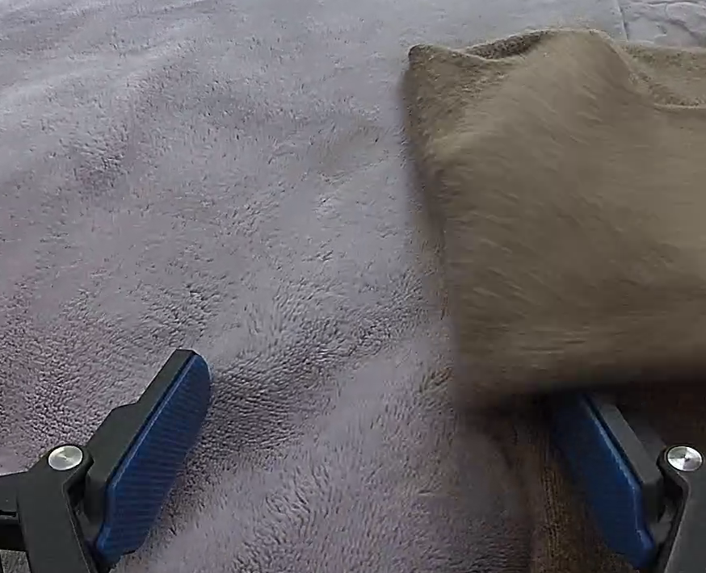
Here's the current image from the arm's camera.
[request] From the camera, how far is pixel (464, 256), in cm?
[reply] That's 12.9 cm.
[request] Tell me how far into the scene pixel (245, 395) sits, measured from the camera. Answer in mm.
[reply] 120 mm, roughly.
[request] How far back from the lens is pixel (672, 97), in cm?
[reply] I'd say 16.6 cm.
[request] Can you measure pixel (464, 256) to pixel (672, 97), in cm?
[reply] Best guess: 12.9 cm.
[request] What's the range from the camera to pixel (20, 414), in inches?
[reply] Close to 4.4 in.
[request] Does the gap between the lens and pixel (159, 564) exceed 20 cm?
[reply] no
